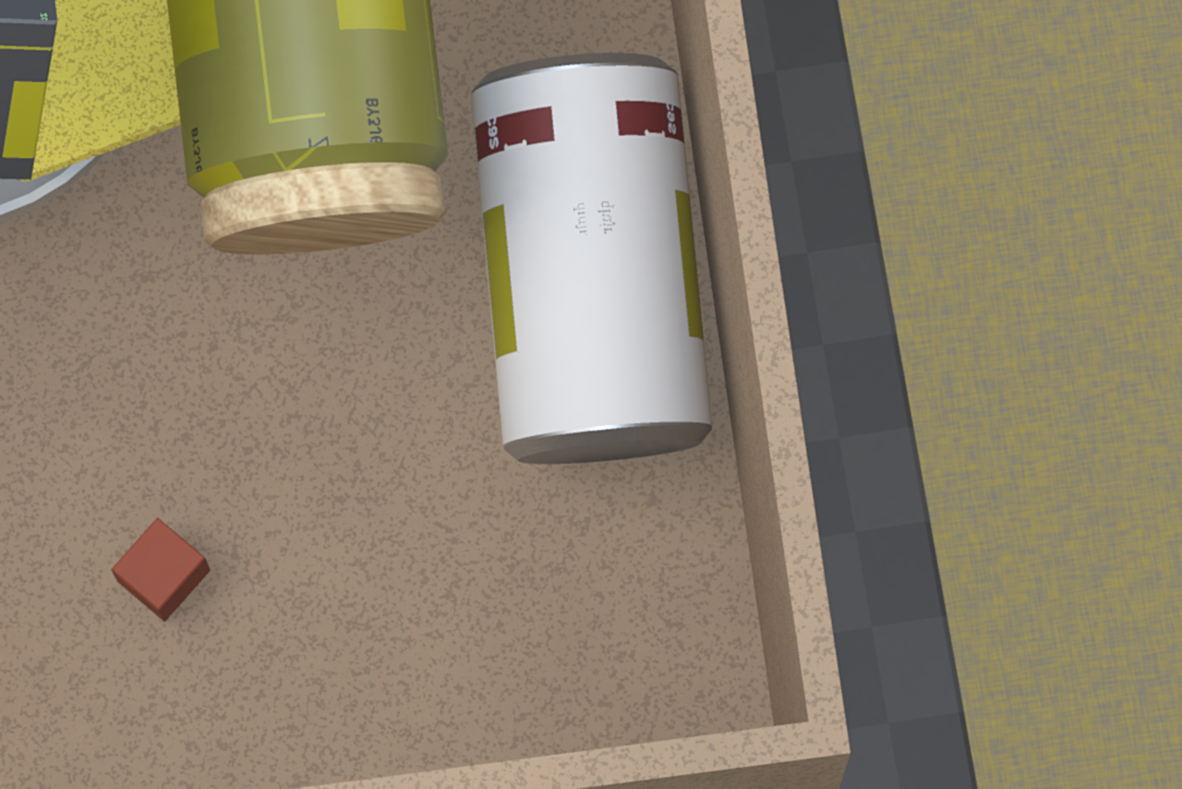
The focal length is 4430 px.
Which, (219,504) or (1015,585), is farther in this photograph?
(1015,585)

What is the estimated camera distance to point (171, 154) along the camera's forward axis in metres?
1.45

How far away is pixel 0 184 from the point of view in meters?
1.44

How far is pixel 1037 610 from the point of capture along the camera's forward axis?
7.596 ft

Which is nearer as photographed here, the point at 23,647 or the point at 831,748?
the point at 831,748

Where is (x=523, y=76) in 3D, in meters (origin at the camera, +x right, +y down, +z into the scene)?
(-0.021, -0.099, 1.379)

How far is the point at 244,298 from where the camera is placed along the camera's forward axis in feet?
4.73

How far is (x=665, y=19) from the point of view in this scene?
4.802 ft

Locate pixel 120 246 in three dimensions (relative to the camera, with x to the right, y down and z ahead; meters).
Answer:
(-0.154, -0.048, 1.446)

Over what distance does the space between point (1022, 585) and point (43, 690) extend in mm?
993

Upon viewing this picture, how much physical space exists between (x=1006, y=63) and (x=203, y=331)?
3.360ft

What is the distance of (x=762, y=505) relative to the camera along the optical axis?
1322 mm

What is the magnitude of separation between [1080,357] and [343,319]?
0.97 metres

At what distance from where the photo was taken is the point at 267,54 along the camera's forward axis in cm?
131.1

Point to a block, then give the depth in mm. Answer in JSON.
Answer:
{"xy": [161, 569], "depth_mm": 1398}

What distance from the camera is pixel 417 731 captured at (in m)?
1.41

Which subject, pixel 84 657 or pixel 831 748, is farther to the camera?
pixel 84 657

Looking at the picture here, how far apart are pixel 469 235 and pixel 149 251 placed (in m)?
0.10
